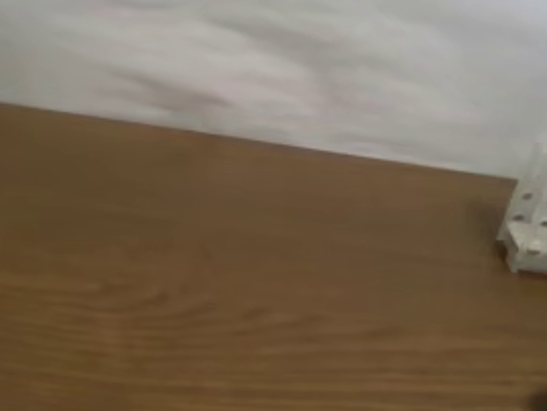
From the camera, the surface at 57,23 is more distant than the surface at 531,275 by 8 centimetres.
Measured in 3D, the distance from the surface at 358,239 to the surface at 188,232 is 13 centimetres.
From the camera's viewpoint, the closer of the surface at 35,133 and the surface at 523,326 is the surface at 523,326.
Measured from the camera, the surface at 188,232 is 48 centimetres away.
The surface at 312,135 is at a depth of 64 centimetres.
